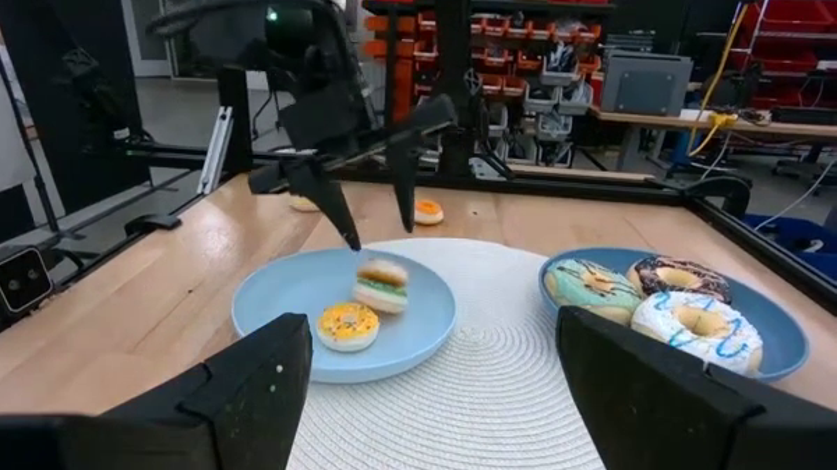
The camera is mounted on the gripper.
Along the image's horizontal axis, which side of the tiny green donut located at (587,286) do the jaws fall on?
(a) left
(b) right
(a)
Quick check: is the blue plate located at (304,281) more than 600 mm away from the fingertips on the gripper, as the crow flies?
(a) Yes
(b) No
(b)
